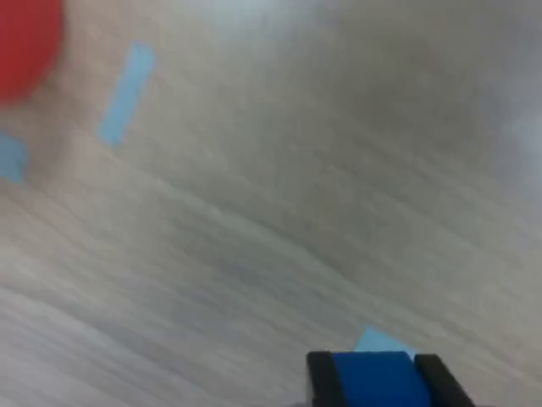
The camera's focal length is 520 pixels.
Query: Estimate the distance from the camera to the spot at (433, 161). Tell me briefly.
Result: Maybe 22.8 cm.
Query: Estimate the distance from the camera to the spot at (282, 331). Tell me briefly.
Result: Maybe 24.9 cm.
Query: Estimate the distance from the camera to the spot at (483, 345). Tell me briefly.
Result: Maybe 24.6 cm.
Query: Estimate the distance from the camera to the spot at (329, 244). Tell me briefly.
Result: Maybe 23.8 cm.
Query: Estimate the distance from the camera to the spot at (354, 88). Tell me briefly.
Result: Maybe 22.3 cm.
Query: Estimate the distance from the camera to the spot at (23, 242). Tell me briefly.
Result: Maybe 24.4 cm.
Query: What's the camera's distance to the spot at (472, 115)? Tell me briefly.
Result: 22.3 cm, roughly.
Query: Based on this photo, what's the distance between the spot at (472, 115) and the spot at (354, 88)? Tell me briefly.
Result: Straight line: 5.2 cm.
